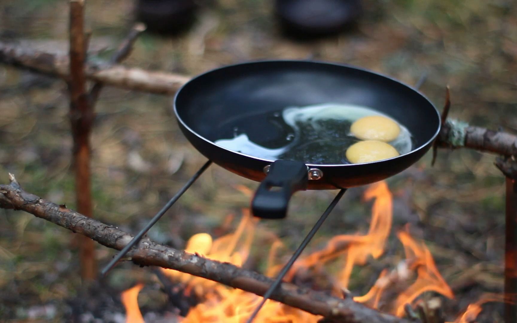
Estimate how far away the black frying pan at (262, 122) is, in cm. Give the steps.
Opposite edges: (174, 100), (440, 124)
Actual size ≈ 25.3 cm
Size in the image = √((440 − 174)² + (124 − 100)²) = 267 px
Focal length ≈ 1220 px
Depth = focal length × actual size / size in the image = 1220 × 25.3 / 267 = 115.6 cm
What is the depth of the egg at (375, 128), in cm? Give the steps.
Opposite edges: (350, 126), (400, 130)
Actual size ≈ 4.6 cm
Size in the image = √((400 − 350)² + (130 − 126)²) = 50 px
Depth = focal length × actual size / size in the image = 1220 × 4.6 / 50 = 112.2 cm
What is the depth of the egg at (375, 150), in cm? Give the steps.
Opposite edges: (345, 156), (397, 150)
Actual size ≈ 4.6 cm
Size in the image = √((397 − 345)² + (156 − 150)²) = 52 px
Depth = focal length × actual size / size in the image = 1220 × 4.6 / 52 = 107.9 cm
